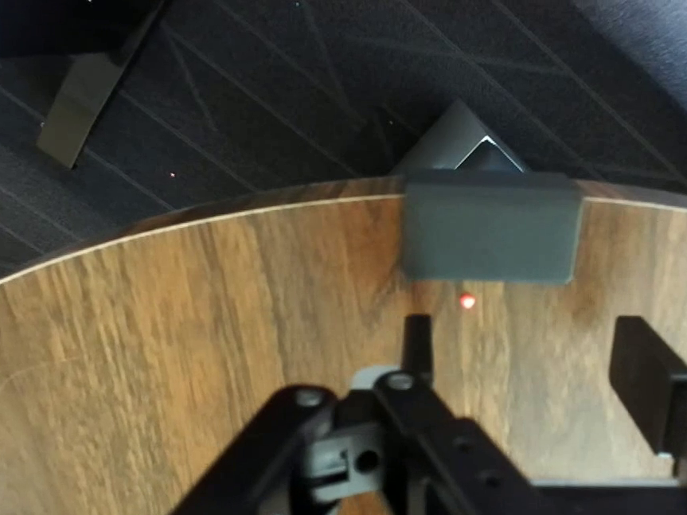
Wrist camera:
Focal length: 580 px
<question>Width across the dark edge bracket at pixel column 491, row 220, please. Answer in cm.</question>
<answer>Something like 3.2 centimeters.</answer>
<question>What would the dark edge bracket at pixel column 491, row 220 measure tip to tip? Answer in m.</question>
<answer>close to 0.050 meters</answer>
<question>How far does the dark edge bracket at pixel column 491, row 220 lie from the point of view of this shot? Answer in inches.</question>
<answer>Looks like 6.5 inches.</answer>
